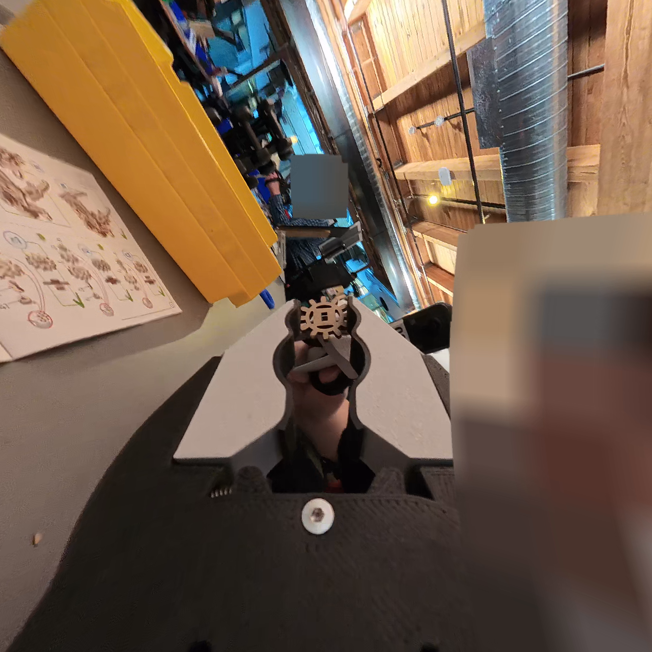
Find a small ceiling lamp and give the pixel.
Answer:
(433, 199)

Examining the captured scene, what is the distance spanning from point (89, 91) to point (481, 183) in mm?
4765

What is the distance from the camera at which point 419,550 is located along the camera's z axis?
0.046 meters

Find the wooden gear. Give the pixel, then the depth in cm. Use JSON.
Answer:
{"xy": [322, 318], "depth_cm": 15.1}

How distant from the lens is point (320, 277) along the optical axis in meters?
2.349

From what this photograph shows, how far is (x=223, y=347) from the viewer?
32.4 cm

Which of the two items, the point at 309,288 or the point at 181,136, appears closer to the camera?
the point at 181,136

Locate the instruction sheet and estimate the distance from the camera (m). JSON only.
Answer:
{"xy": [70, 247], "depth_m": 0.183}

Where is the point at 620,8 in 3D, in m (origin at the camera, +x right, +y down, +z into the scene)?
(1.554, -1.673, 1.443)

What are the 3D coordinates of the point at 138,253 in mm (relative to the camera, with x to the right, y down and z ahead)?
(-175, -68, 256)

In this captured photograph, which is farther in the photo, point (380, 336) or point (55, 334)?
point (55, 334)

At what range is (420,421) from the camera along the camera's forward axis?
0.072m

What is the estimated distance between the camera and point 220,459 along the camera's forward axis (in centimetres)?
6.4

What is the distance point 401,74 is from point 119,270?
5.965 metres

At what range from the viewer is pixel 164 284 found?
0.271 metres

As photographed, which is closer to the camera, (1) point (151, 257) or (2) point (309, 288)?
(1) point (151, 257)

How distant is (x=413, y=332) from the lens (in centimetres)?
28.2

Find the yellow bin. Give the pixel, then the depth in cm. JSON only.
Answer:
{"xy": [141, 141], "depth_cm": 25.3}

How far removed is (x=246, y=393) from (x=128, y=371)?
145 millimetres

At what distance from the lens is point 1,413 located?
0.365ft

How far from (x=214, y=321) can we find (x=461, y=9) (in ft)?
14.866
